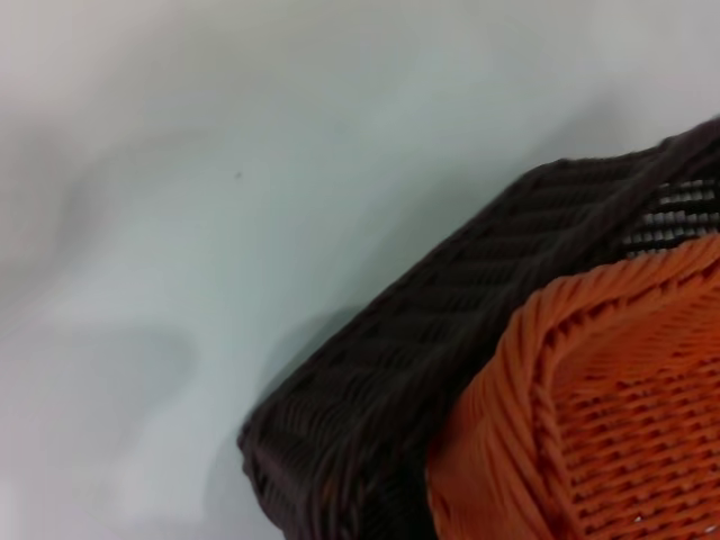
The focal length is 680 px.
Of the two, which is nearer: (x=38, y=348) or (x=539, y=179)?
(x=38, y=348)

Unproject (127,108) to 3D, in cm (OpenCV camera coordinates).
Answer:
(-8.3, -5.7, 23.8)

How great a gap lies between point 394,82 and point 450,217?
0.242 ft

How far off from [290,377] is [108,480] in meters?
0.080

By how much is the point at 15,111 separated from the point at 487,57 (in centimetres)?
22.0

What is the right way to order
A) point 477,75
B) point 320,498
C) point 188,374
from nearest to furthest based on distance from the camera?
point 320,498 → point 188,374 → point 477,75

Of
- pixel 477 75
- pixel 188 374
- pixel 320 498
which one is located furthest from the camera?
pixel 477 75

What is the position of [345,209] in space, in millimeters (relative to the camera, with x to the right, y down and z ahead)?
(-10, -27, 302)

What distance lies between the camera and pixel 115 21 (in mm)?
231

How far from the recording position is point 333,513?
0.660 ft

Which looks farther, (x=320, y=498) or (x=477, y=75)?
(x=477, y=75)

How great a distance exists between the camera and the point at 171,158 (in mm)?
250

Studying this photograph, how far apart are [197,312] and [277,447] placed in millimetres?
61

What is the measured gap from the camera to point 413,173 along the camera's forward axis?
0.323m

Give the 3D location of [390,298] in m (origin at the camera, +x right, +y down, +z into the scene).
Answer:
(0.011, 0.012, 0.311)

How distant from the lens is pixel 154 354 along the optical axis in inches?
10.10

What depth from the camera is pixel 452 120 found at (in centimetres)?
33.4

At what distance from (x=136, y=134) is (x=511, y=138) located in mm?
200

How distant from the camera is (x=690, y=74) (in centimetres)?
46.4

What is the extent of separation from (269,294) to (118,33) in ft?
0.368

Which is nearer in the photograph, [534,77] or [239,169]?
[239,169]

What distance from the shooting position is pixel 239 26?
0.849 ft

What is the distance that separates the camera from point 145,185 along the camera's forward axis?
0.245 metres
